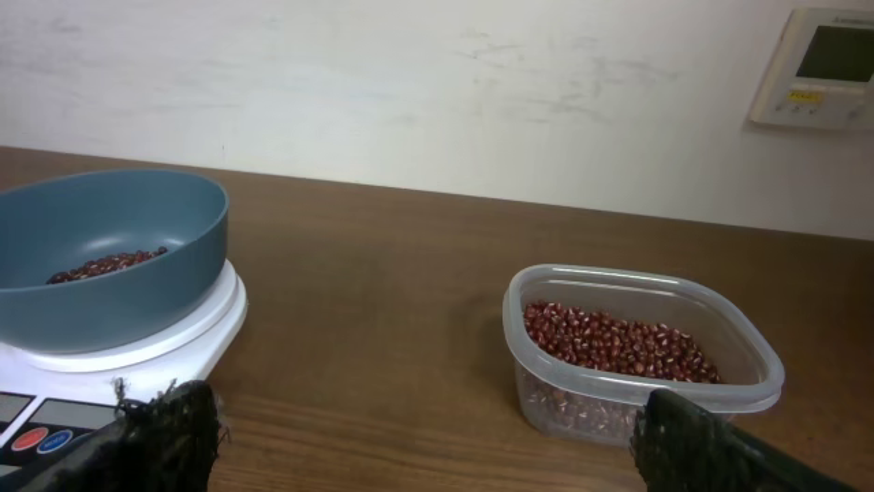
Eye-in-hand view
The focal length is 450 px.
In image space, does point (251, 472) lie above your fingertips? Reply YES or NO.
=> NO.
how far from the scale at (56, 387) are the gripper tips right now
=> About 290 millimeters.
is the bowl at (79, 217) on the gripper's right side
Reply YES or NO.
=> NO
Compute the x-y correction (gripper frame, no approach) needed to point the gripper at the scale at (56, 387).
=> It's 229 millimeters left and 118 millimeters down in the gripper's frame.
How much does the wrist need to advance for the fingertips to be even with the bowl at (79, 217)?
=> About 248 millimeters, forward only.
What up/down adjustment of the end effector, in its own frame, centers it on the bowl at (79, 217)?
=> The up/down move of the end effector in its own frame that lines it up with the bowl at (79, 217) is 52 millimeters down.
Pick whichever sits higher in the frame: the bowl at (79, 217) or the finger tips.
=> In the frame, the bowl at (79, 217) appears higher than the finger tips.
